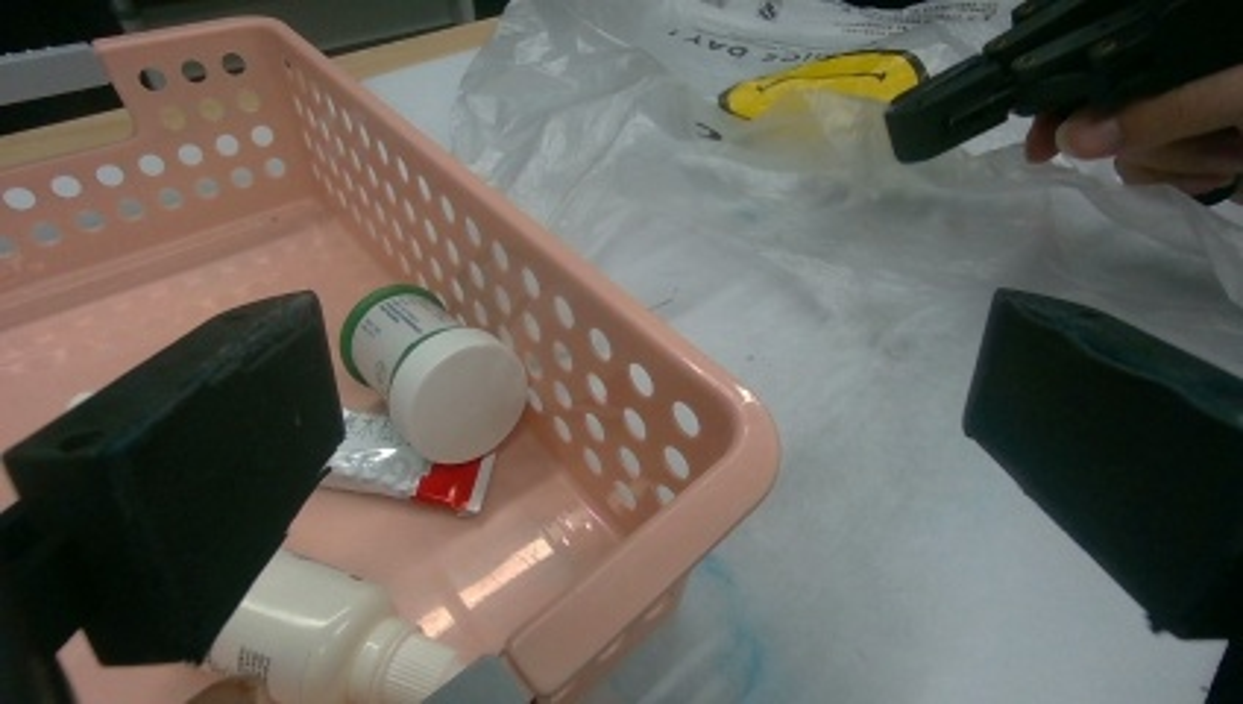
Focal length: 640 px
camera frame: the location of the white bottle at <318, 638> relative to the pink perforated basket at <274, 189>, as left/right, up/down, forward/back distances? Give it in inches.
Right by 3.7 in, then down by 5.7 in, then back by 6.1 in
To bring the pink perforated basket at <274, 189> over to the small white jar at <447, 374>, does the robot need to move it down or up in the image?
Down
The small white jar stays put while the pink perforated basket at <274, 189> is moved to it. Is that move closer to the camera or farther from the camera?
Closer
